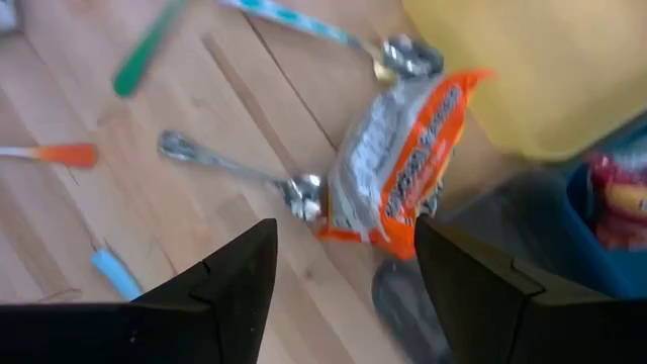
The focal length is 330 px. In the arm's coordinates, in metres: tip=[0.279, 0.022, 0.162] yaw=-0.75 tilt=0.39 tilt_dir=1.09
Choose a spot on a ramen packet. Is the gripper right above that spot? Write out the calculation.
Ramen packet: pixel (385, 175)
Spot straight below the gripper: (355, 210)
Error right in the image ≈ 0.018 m
Error up in the image ≈ 0.023 m
Image right, in the arm's axes = (cos(yaw), sin(yaw)) = (cos(-0.75), sin(-0.75)) = (0.732, -0.682)
Image up, in the arm's axes = (-sin(yaw), cos(yaw)) = (0.682, 0.732)
Move = error right × image right + error up × image up = 0.018 × (0.732, -0.682) + 0.023 × (0.682, 0.732) = (0.029, 0.005) m
New position = tip + move = (0.279, 0.022) + (0.029, 0.005) = (0.308, 0.027) m
Length of the move = √(0.029² + 0.005²) = 0.029 m
Lined up (within 0.02 m)? 0.029 ≥ 0.02, so no
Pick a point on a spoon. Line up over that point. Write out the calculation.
Spoon: pixel (299, 188)
Spot straight below the gripper: (355, 210)
Error right in the image ≈ -0.047 m
Error up in the image ≈ 0.014 m
Image right, in the arm's axes = (cos(yaw), sin(yaw)) = (cos(-0.75), sin(-0.75)) = (0.732, -0.682)
Image up, in the arm's axes = (-sin(yaw), cos(yaw)) = (0.682, 0.732)
Move = error right × image right + error up × image up = -0.047 × (0.732, -0.682) + 0.014 × (0.682, 0.732) = (-0.025, 0.042) m
New position = tip + move = (0.279, 0.022) + (-0.025, 0.042) = (0.254, 0.064) m
Length of the move = √((-0.025)² + 0.042²) = 0.049 m
Lined up before the move (within 0.02 m)? 0.049 ≥ 0.02, so no
